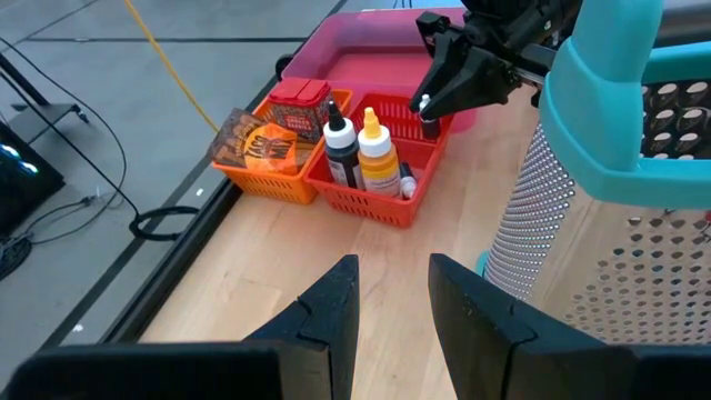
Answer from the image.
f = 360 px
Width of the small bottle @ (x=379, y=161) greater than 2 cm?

yes

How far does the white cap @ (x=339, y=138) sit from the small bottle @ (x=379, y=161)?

4.1 cm

